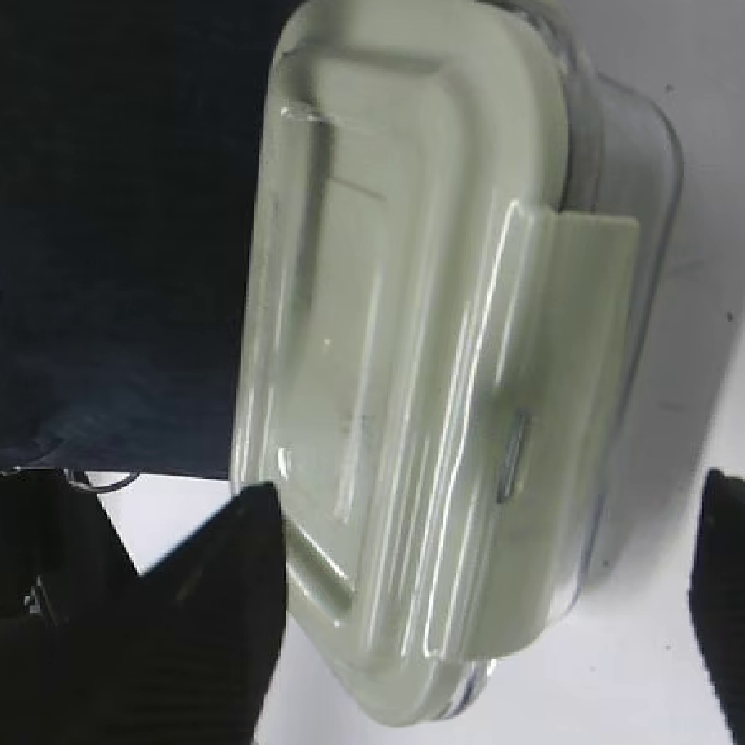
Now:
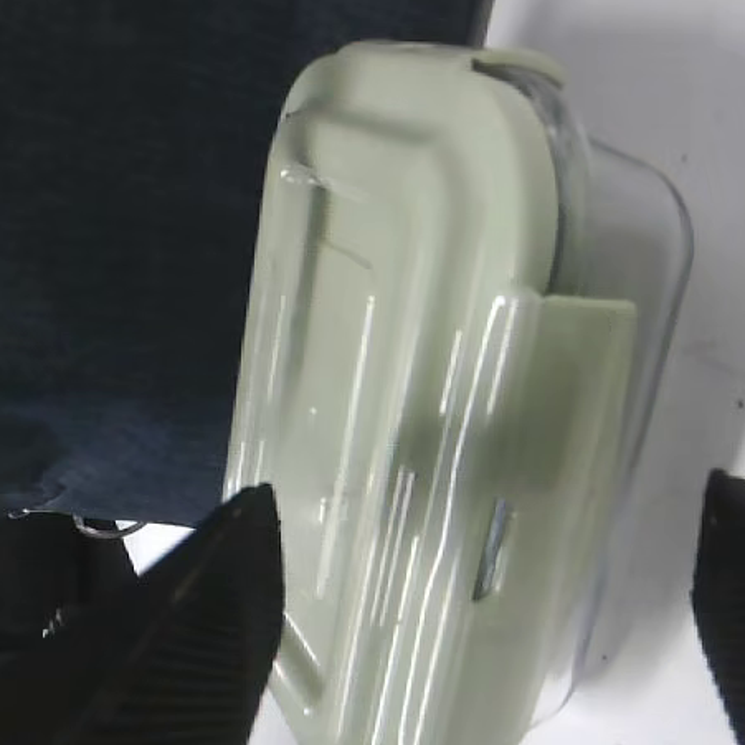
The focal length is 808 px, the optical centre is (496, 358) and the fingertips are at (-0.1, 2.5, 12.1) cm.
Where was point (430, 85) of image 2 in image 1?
[435, 16]
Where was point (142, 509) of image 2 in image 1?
[141, 460]
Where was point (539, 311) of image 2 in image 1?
[554, 228]
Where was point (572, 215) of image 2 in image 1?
[581, 137]
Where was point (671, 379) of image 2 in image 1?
[661, 298]
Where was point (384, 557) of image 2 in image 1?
[409, 472]
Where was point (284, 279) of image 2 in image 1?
[290, 218]
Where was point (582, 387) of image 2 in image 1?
[592, 299]
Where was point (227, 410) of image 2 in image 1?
[233, 352]
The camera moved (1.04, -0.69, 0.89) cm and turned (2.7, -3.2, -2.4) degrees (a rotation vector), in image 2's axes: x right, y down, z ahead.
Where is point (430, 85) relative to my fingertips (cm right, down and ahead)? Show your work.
In image 1: (435, 16)
Lens distortion: small
With the camera's turn undone = (435, 16) rotated by (-2.7, 3.2, 2.4) degrees = (494, 59)
Disparity in x = 494 - 430 = 64 px
Pixels from centre = 494 - 496 = -2 px
Depth = (focal length * move right - pixels from centre * move ahead) / disparity = (808 * 1.04 - (-2) * 0.89) / 64 = (840.32 - (-1.78)) / 64 = 842.1 / 64 = 13.2 cm
Right of the camera = (x - centre x) * depth / focal length = (430 - 496) * 13.2 / 808 = -1.1 cm
Down from the camera = (y - centre y) * depth / focal length = (85 - 358) * 13.2 / 808 = -4.5 cm
From the fingertips = (right, down, depth) - fingertips = (-1.1, -4.5, 13.2) - (-0.1, 2.5, 12.1) = (-1.0, -7.0, 1.1) cm
Would the fingertips close on that exact spot? no
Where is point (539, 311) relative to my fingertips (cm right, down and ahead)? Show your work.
In image 1: (554, 228)
Lens distortion: small
With the camera's turn undone = (554, 228) rotated by (-2.7, 3.2, 2.4) degrees = (604, 270)
Disparity in x = 604 - 539 = 65 px
Pixels from centre = 604 - 496 = 108 px
Depth = (focal length * move right - pixels from centre * move ahead) / disparity = (808 * 1.04 - 108 * 0.89) / 65 = (840.32 - 96.12) / 65 = 744.2 / 65 = 11.4 cm
Right of the camera = (x - centre x) * depth / focal length = (539 - 496) * 11.4 / 808 = 0.6 cm
Down from the camera = (y - centre y) * depth / focal length = (311 - 358) * 11.4 / 808 = -0.7 cm
From the fingertips = (right, down, depth) - fingertips = (0.6, -0.7, 11.4) - (-0.1, 2.5, 12.1) = (0.7, -3.2, -0.7) cm
Would the fingertips close on that exact spot? no
